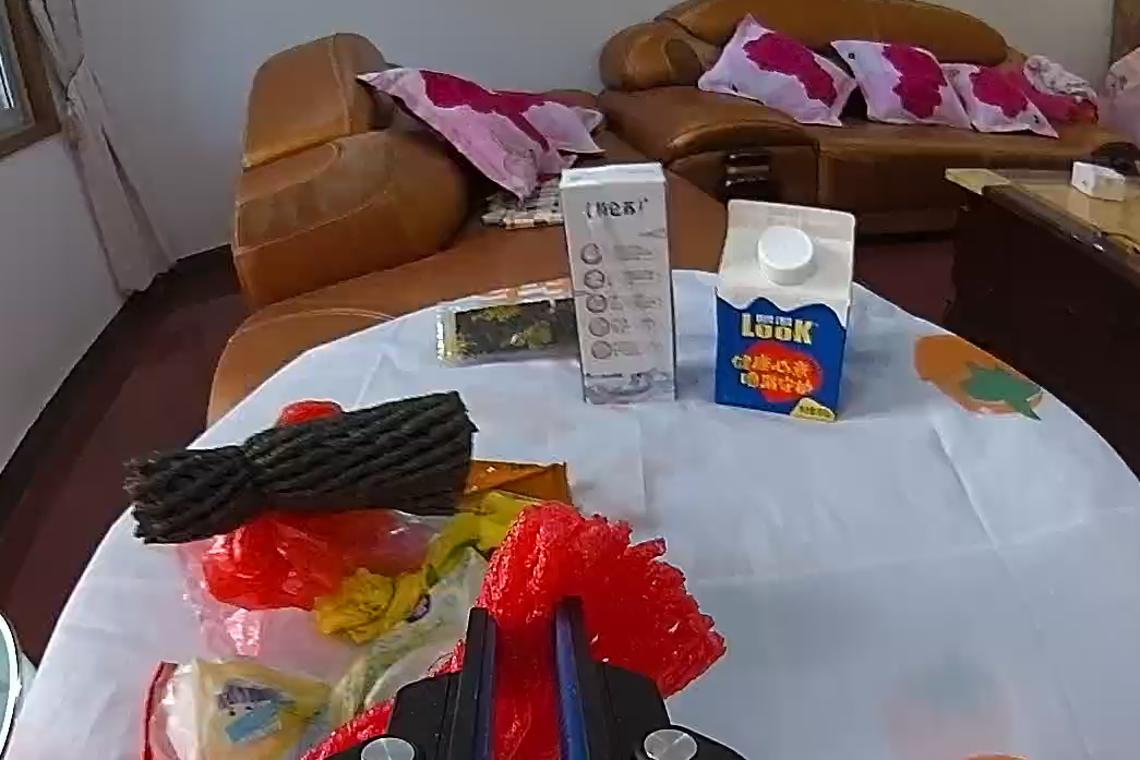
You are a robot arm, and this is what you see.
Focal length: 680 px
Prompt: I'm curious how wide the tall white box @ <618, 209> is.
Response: 5.2 cm

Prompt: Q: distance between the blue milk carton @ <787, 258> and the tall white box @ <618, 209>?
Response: 8.8 cm

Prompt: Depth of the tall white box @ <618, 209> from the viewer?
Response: 31.9 cm

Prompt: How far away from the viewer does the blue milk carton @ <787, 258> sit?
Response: 30.7 cm

